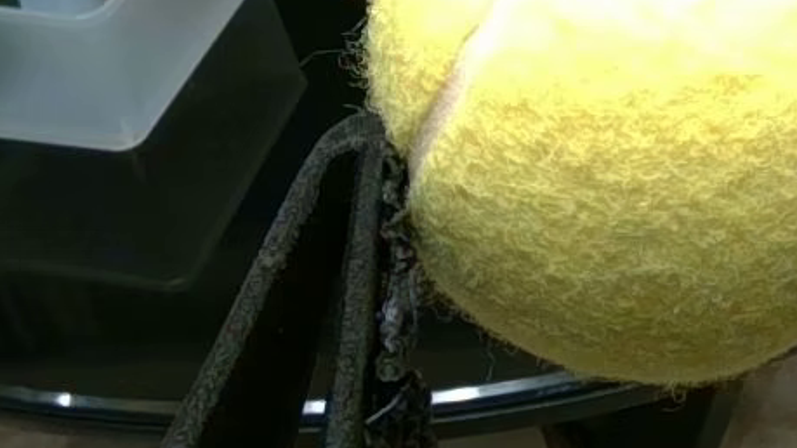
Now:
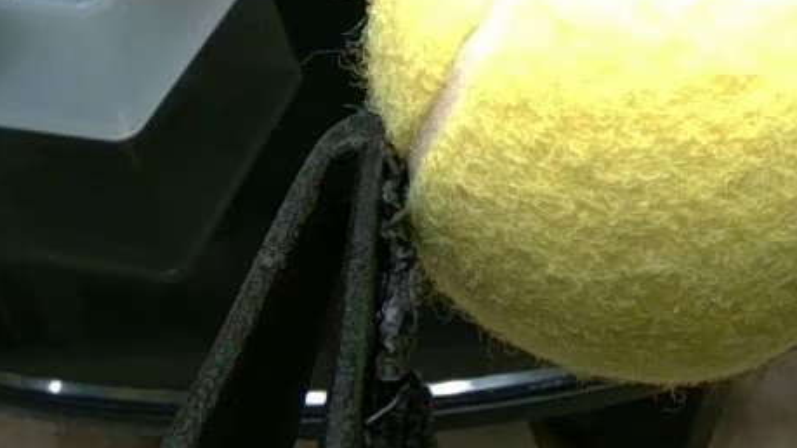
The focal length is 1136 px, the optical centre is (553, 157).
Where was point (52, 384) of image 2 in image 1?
[62, 397]
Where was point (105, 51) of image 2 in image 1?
[107, 61]
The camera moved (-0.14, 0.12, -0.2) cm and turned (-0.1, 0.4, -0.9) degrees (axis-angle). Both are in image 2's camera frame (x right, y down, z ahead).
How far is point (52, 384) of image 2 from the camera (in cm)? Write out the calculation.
Same point in image 1: (62, 397)
Lens distortion: small
Without the rotation = (62, 397) rotated by (0.1, -0.4, 0.9) degrees = (49, 388)
Disparity in y = 388 - 384 = 4 px, too small to triangulate
Depth ≈ 39.2 cm
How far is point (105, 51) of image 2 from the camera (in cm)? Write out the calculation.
Same point in image 1: (107, 61)
Lens distortion: small
Without the rotation = (107, 61) rotated by (0.1, -0.4, 0.9) degrees = (99, 52)
Disparity in x = 99 - 105 = -6 px, too small to triangulate
Depth ≈ 45.1 cm
